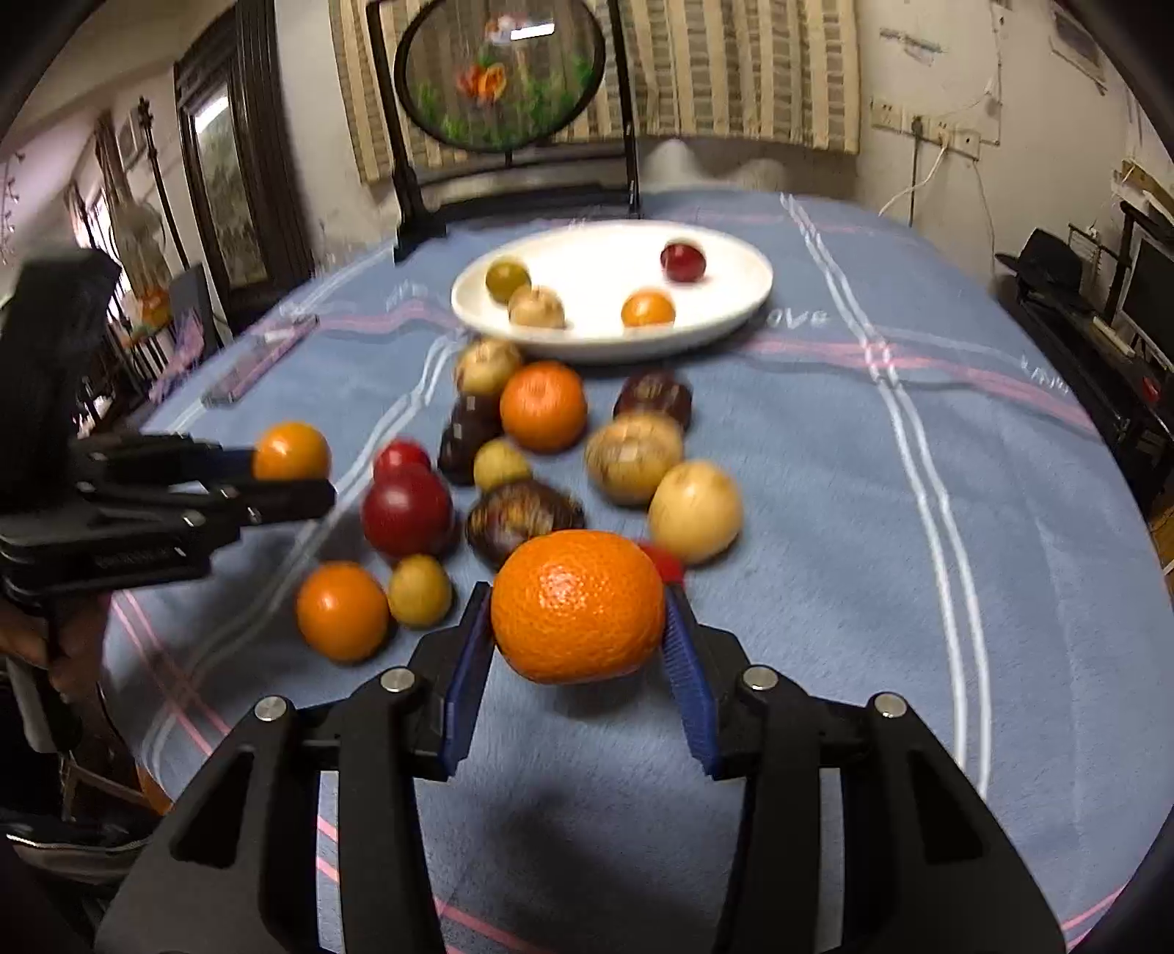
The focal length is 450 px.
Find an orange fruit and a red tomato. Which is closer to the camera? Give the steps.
Orange fruit: pixel (577, 607), depth ~ 9.8 cm
Red tomato: pixel (401, 452), depth ~ 20.6 cm
Depths: 9.8 < 20.6
Closer: orange fruit
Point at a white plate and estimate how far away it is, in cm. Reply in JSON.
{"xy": [593, 263], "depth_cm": 40.2}
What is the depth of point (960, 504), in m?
0.163
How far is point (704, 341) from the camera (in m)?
0.266
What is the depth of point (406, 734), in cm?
6.5
